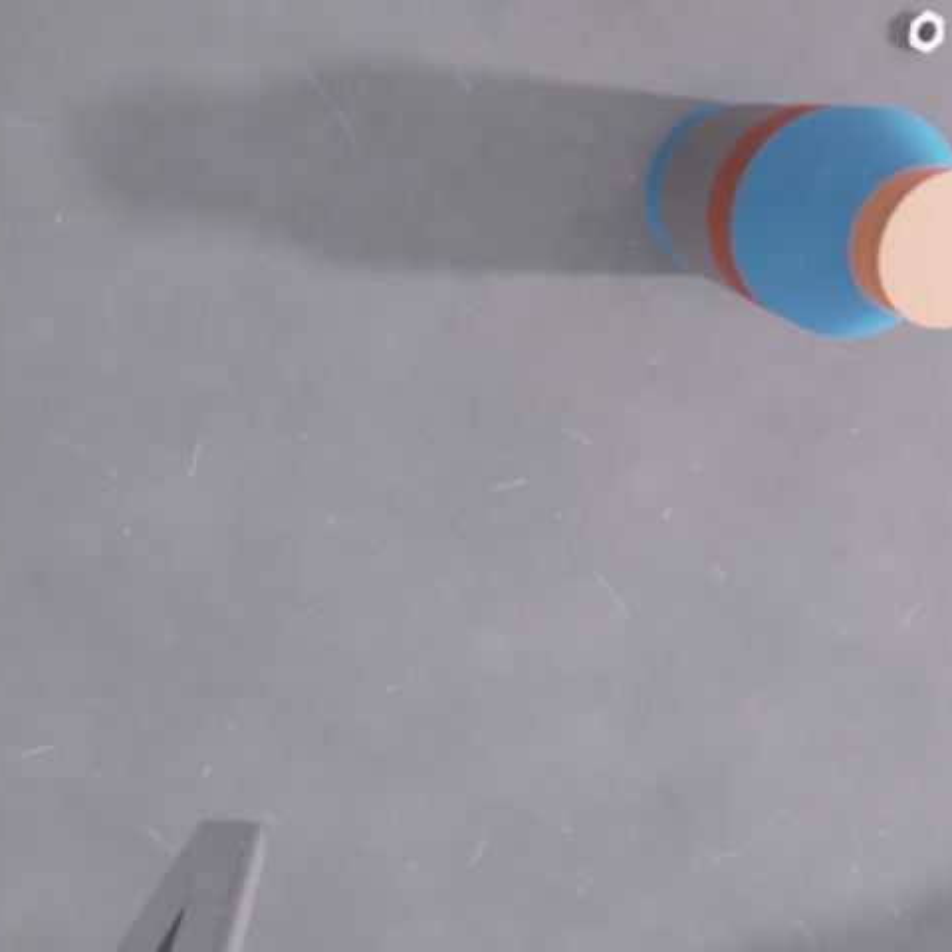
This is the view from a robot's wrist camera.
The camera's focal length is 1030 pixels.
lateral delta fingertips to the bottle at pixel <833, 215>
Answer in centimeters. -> right: 5.3 cm
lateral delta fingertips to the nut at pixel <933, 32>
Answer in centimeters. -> right: 11.3 cm
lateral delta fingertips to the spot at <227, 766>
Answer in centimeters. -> left: 11.5 cm
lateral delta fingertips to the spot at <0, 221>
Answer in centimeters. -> left: 15.9 cm
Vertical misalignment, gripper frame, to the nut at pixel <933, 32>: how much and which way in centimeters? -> up: 5.0 cm
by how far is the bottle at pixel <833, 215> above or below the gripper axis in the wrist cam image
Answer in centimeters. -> up: 2.6 cm
